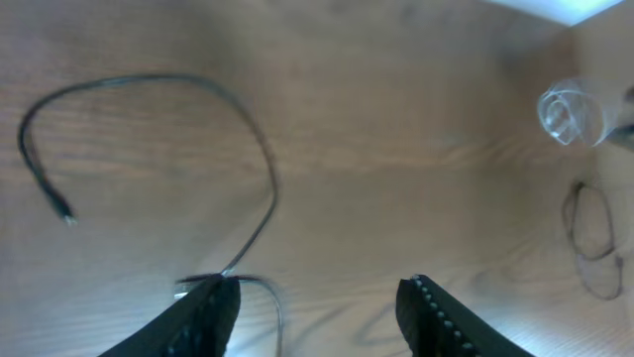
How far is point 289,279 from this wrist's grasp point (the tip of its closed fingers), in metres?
0.315

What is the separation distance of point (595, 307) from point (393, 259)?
534mm

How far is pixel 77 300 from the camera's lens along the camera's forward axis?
30.3 centimetres

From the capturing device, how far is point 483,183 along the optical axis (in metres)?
0.572

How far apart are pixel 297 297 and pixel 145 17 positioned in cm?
37.6

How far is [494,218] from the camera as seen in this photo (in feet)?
1.877

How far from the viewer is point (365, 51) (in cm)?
49.9

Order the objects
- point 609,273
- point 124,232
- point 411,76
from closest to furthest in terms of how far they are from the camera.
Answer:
point 124,232
point 411,76
point 609,273

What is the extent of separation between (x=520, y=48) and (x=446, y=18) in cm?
21.8

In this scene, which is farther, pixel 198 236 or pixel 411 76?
pixel 411 76

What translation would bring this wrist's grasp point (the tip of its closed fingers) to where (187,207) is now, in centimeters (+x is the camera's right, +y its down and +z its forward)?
(-14.5, -0.2, 26.2)

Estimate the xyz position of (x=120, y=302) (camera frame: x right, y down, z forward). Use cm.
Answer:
(-19.8, 12.4, 31.8)

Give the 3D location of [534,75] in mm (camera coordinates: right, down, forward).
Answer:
(469, -225, 696)

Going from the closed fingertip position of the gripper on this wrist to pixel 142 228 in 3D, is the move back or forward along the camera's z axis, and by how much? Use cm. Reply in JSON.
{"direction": "forward", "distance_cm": 23.9}

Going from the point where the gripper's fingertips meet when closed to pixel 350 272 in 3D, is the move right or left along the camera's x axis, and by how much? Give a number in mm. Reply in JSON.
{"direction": "right", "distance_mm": 42}

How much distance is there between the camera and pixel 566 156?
0.703 metres

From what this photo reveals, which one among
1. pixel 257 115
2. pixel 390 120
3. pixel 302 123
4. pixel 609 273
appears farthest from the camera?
pixel 609 273

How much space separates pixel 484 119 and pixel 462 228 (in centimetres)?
21.7

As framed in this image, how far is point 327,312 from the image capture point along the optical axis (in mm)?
411

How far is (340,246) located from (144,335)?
1.251 ft

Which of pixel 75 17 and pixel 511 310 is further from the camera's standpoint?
pixel 511 310

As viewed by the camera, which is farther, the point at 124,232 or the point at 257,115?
the point at 257,115

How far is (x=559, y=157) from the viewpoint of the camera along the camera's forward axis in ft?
2.263

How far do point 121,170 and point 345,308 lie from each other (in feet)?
1.027

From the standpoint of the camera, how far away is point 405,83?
52.6 cm

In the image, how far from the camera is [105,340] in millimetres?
308

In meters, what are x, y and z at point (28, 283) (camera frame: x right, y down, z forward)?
(-0.265, 0.095, 0.290)
